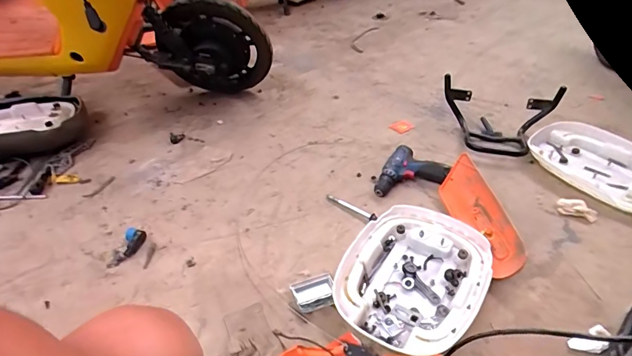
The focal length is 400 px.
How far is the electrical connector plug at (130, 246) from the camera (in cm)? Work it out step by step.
Edge pixels: (136, 228), (112, 267)
Actual span ≈ 10.9 cm
Span in pixels = sqrt((136 - 112)^2 + (267 - 228)^2) = 46 px
Distance = focal length * actual span / span in pixels = 400 * 10.9 / 46 = 94.8 cm
